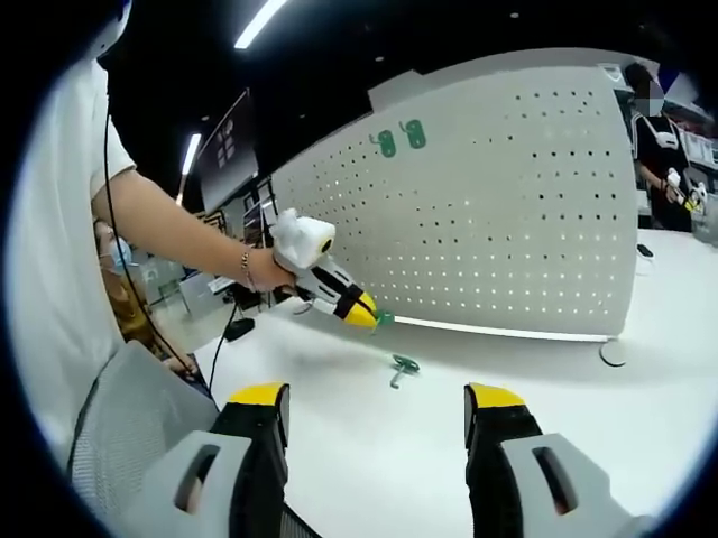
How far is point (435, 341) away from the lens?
36.4 centimetres

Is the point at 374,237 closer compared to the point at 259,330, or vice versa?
the point at 374,237

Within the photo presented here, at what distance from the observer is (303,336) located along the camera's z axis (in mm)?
483

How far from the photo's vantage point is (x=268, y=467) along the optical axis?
0.055 m

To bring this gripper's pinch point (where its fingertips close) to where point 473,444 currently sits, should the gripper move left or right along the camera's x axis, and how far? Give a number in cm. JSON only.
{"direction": "right", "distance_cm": 2.7}

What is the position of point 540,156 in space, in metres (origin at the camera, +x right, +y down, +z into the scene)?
(0.200, -0.143, 0.204)

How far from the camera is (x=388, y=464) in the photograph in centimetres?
17.9

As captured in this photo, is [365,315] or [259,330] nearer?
[365,315]

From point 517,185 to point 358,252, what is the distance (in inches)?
12.07

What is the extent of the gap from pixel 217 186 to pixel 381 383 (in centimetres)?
101.2

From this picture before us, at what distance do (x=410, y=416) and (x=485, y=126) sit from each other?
1.193 ft

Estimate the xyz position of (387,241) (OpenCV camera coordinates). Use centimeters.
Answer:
(2.5, -5.9, 40.2)

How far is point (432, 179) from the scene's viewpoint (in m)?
0.308

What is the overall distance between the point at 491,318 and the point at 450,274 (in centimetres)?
9.7

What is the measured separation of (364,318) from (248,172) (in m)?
0.664

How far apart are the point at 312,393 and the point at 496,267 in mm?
317

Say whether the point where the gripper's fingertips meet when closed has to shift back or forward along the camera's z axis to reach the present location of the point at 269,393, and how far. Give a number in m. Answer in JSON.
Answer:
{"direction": "back", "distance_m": 0.039}

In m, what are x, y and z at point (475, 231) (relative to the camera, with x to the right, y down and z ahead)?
(0.140, -0.061, 0.300)

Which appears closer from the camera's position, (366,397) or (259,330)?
(366,397)

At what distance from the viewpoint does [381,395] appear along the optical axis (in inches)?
11.06

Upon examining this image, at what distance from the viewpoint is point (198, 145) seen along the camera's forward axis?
2.239 m

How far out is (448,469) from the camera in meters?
0.158

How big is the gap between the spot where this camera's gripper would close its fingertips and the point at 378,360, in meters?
0.240

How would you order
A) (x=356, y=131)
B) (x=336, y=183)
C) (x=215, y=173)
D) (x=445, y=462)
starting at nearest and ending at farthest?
1. (x=445, y=462)
2. (x=356, y=131)
3. (x=336, y=183)
4. (x=215, y=173)

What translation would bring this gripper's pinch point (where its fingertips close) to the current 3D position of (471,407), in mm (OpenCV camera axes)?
(31, 0, -45)

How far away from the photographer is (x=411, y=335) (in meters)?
0.400

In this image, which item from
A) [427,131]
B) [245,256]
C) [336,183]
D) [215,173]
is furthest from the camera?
[215,173]
